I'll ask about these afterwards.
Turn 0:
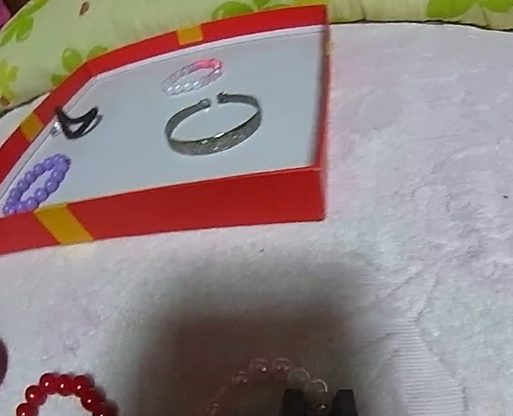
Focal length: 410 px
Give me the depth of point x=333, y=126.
That's 24.3 cm.
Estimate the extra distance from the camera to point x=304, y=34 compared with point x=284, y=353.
by 22.5 cm
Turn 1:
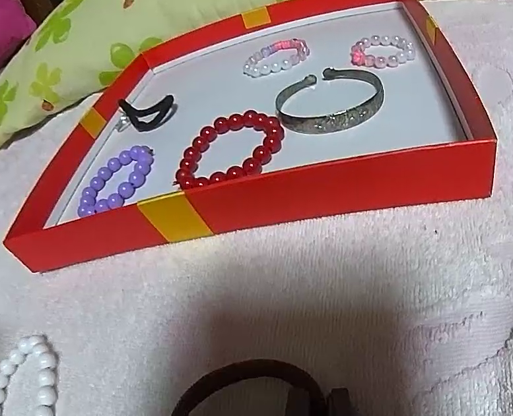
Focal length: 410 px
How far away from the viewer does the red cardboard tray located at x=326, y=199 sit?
It's roughly 16.4 cm from the lens.
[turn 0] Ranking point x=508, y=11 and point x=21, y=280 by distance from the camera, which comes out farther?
point x=508, y=11
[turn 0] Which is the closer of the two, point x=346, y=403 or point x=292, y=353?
Point x=346, y=403 is closer to the camera.
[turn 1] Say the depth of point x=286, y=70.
I'd say 28.5 cm.
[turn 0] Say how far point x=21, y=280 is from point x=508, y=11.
Close to 48.4 cm.
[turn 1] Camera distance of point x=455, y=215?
Close to 15.1 cm.
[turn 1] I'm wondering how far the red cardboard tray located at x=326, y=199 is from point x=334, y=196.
Somewhere around 0.3 cm.
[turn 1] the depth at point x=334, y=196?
Estimated at 16.3 cm.
